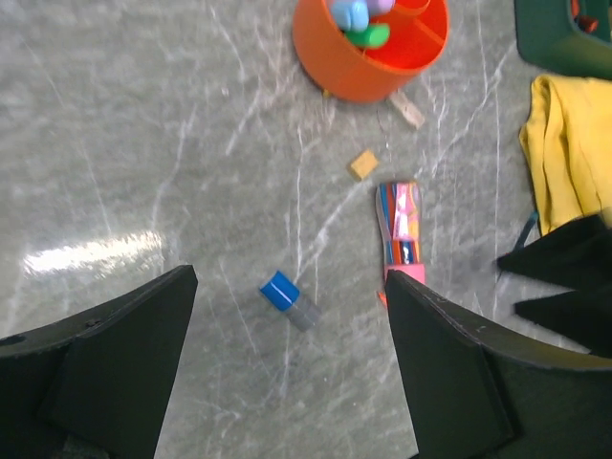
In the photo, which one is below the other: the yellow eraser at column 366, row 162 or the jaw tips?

The jaw tips.

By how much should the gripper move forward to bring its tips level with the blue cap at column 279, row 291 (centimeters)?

Approx. 9.9 centimeters.

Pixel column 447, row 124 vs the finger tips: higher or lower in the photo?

Higher.

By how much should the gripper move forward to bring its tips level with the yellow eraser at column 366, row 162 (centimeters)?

Approx. 24.9 centimeters.

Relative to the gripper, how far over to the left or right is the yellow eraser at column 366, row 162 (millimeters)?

Right: 72 millimeters.

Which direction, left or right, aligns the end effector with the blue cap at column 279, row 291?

Left.

